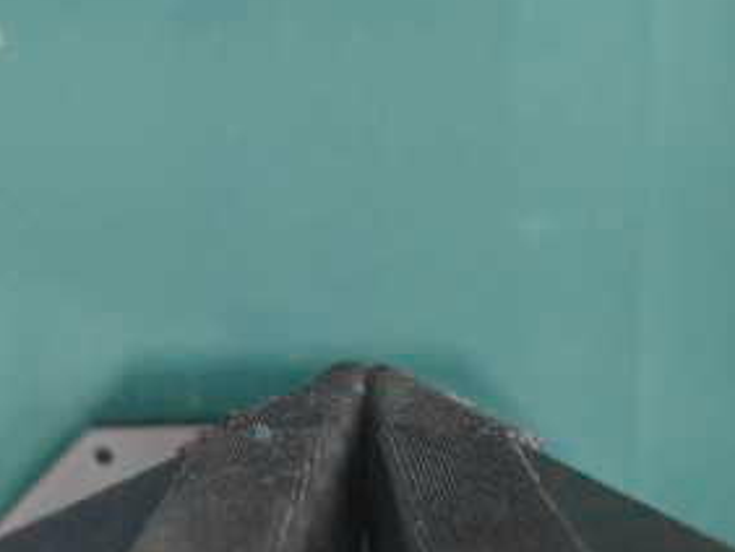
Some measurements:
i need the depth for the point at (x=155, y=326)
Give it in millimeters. Depth: 429 millimeters.
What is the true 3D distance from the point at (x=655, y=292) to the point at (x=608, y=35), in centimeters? 6.8 centimeters or so.
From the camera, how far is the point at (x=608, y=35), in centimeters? Looks like 41.4 centimeters.
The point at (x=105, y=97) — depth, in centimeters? It's roughly 41.5 centimeters from the lens.
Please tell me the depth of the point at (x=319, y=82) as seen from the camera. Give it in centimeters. I'd say 41.5 centimeters.
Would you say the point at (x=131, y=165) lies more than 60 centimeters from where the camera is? No
